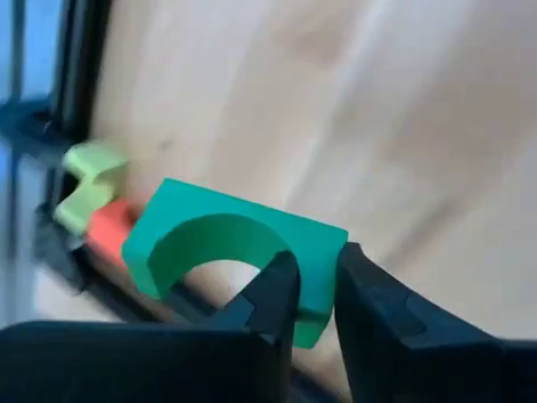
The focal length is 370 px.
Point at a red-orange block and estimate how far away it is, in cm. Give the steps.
Pixel: (113, 218)
Edges: (105, 257), (118, 199)
Span in pixels = sqrt((118 - 105)^2 + (257 - 199)^2) = 59 px
True span: about 4.6 cm
Distance from the camera = focal length * true span / span in pixels = 370 * 4.6 / 59 = 28.8 cm
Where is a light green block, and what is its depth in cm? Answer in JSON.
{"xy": [96, 163], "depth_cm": 26.0}
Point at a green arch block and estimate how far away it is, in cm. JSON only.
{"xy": [200, 226], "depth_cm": 11.0}
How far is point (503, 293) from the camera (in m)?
0.198
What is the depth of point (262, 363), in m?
0.037
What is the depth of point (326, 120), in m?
0.204
